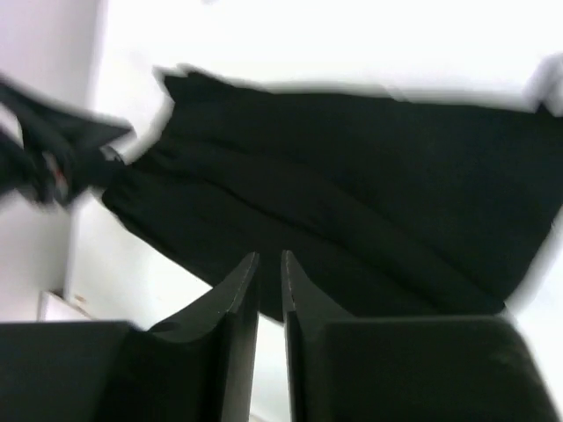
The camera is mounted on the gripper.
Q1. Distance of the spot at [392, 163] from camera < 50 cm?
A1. yes

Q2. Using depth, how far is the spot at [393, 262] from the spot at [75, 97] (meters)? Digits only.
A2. 0.608

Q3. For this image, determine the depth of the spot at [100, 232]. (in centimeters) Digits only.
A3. 56.1

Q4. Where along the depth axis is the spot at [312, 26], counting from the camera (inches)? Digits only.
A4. 14.7

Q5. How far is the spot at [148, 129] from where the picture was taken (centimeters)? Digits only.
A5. 50.4

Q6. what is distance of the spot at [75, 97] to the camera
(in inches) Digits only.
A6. 24.0

